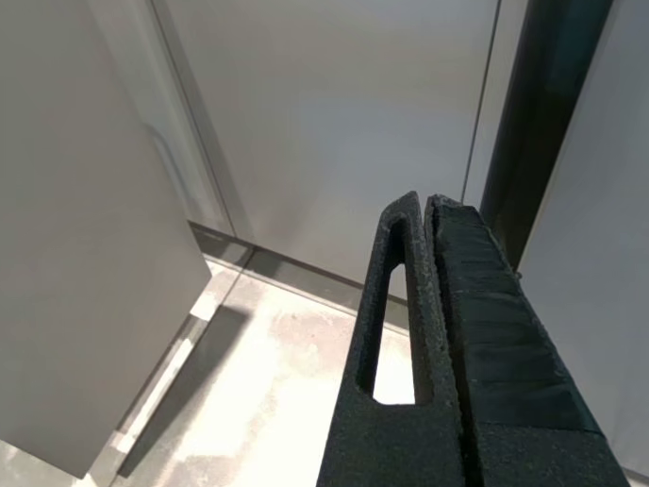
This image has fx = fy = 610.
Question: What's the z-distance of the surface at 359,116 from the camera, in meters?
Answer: 0.655 meters

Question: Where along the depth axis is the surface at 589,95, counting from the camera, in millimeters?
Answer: 466 millimeters

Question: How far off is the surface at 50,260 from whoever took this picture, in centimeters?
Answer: 67.4 centimeters

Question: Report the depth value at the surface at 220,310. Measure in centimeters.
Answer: 112.0 centimeters

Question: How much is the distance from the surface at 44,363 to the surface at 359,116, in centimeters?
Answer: 45.8 centimeters

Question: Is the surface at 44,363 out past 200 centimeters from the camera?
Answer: no

